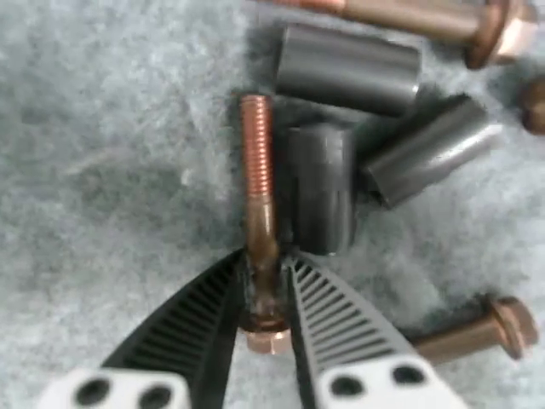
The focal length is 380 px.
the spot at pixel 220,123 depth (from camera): 4.3 inches.
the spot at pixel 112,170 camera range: 4.5 inches.
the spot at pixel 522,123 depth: 4.6 inches.
